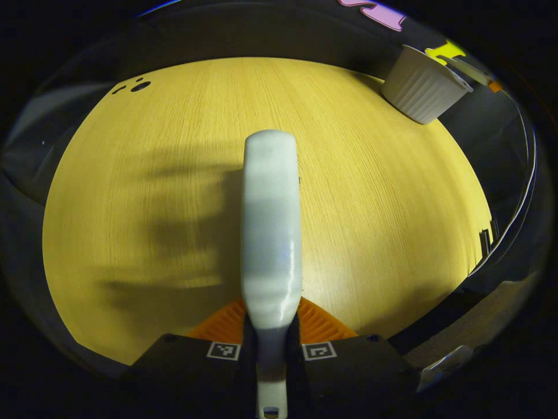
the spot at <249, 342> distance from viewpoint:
0.069 metres
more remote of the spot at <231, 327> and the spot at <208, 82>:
The spot at <208, 82>
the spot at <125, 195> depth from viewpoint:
0.161 metres
